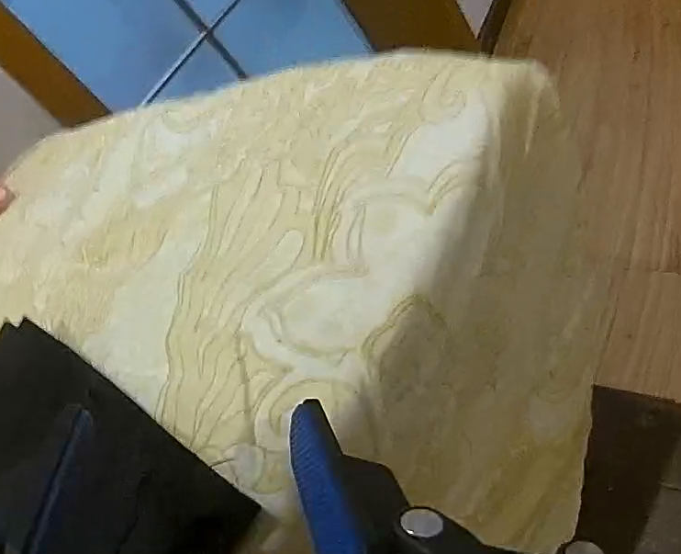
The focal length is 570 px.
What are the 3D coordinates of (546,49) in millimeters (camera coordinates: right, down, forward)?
(646, -651, 1510)

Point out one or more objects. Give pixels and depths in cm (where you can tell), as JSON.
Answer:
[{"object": "pants", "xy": [54, 412]}, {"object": "pale yellow patterned cover", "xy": [332, 248], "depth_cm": 17.7}]

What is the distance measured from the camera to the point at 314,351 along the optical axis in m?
0.15

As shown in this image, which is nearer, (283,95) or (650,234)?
(283,95)

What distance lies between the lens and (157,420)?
0.16 m

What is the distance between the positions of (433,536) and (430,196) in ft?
0.36

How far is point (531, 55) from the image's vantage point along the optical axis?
1530mm

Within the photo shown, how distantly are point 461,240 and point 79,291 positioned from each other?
0.578 ft

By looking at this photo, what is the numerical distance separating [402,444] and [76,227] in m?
0.23

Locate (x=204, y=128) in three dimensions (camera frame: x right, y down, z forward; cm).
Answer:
(-6.9, -7.8, 28.2)

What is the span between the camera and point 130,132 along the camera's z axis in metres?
0.34

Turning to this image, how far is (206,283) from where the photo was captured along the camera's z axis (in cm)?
19.6

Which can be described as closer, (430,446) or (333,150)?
(430,446)

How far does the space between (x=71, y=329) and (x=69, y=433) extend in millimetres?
147

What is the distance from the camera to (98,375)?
190 mm

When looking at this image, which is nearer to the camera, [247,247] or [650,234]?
[247,247]

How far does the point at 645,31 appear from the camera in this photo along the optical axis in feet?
4.36

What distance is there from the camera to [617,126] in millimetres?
1198
